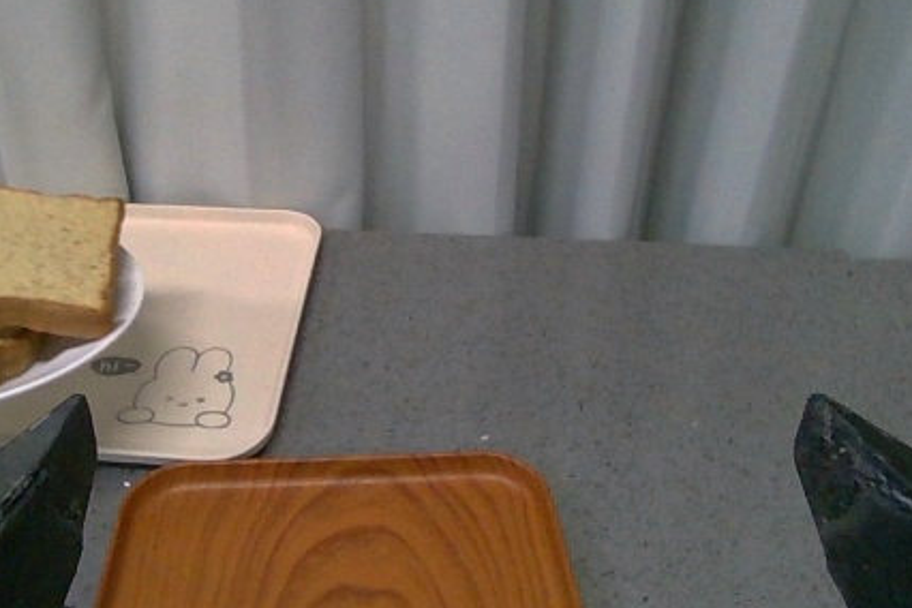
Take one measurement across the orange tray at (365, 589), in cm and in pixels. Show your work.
Real size ~ 22.1 cm
Edges: (101, 590), (576, 590)
Size in the image = 576 - 101 = 475 px
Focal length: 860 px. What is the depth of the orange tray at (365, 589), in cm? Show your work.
Depth = focal length * real size / size in the image = 860 * 22.1 / 475 = 40.0 cm
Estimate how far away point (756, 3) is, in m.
0.590
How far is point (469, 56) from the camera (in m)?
0.615
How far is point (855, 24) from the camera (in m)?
0.613
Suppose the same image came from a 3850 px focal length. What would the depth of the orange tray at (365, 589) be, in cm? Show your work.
Depth = focal length * real size / size in the image = 3850 * 22.1 / 475 = 179.1 cm
